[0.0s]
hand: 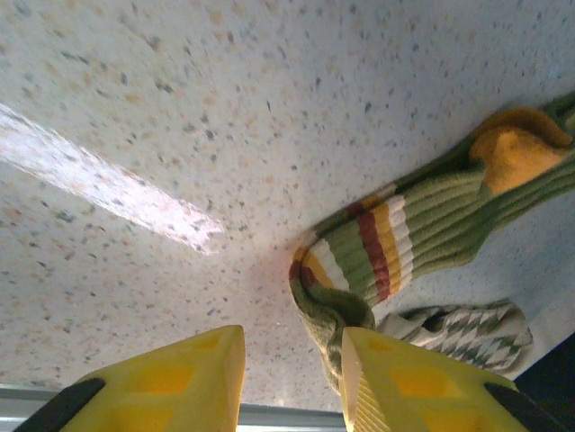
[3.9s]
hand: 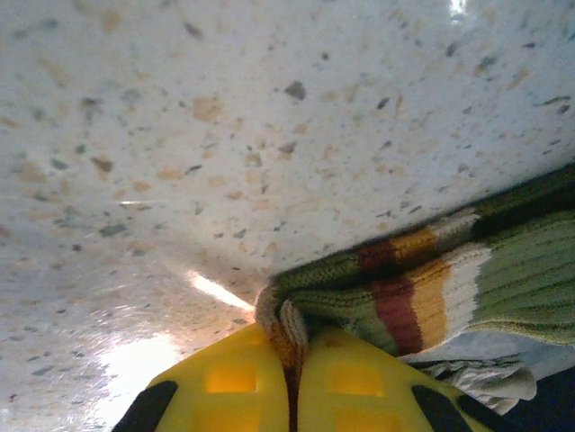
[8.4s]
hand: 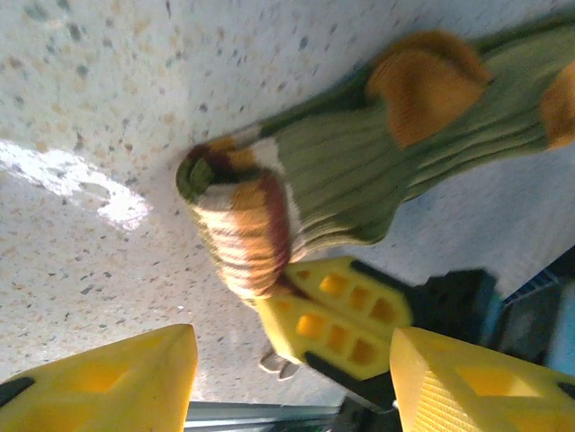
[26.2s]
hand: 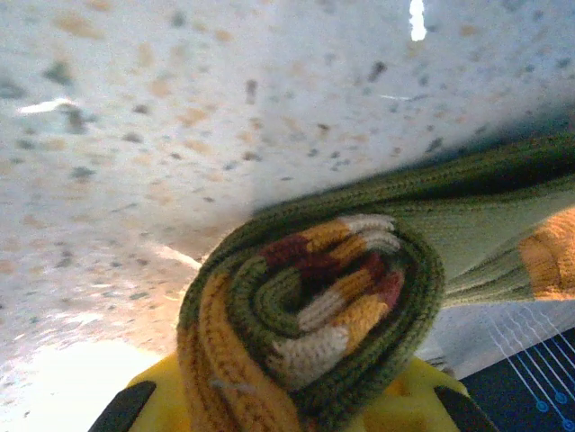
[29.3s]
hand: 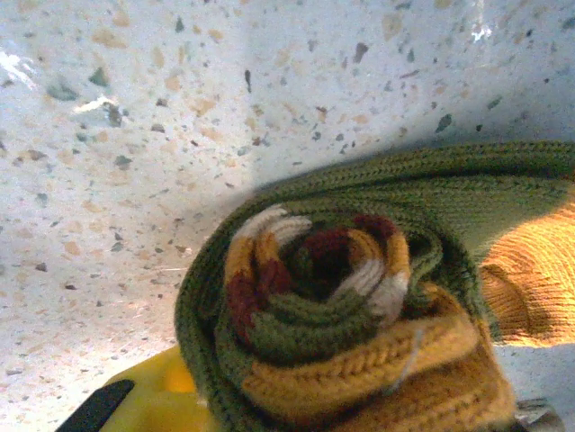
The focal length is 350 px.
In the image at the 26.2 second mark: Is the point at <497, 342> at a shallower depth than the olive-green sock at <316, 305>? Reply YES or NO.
NO.
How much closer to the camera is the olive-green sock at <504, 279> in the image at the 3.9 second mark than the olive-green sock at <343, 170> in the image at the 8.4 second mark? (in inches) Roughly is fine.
2 inches.
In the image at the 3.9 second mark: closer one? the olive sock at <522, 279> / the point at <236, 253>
The point at <236, 253>.
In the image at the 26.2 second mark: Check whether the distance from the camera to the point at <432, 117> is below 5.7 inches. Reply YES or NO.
YES.
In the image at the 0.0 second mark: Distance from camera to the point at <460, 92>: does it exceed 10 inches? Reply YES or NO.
NO.
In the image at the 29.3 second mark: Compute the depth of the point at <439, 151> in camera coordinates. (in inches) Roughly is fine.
3 inches.
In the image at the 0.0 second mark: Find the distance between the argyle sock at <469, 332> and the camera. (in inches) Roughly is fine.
14 inches.
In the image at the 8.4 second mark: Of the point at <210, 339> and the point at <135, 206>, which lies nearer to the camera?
The point at <135, 206>.
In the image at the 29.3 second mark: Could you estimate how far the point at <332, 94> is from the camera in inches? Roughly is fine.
3 inches.
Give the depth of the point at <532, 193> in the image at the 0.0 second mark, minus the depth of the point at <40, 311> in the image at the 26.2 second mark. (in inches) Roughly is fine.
6 inches.
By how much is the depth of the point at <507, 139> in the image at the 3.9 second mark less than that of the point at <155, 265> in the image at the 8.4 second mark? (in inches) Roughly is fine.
3 inches.
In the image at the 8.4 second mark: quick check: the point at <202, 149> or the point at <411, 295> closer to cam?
The point at <202, 149>.
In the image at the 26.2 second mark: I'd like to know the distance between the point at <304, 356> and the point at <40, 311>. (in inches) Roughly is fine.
2 inches.
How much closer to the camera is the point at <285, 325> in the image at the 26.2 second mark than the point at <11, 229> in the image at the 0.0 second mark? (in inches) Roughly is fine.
2 inches.
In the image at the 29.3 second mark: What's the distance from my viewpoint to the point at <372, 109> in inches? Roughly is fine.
3 inches.
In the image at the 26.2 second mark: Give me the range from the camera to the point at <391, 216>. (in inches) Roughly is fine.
3 inches.
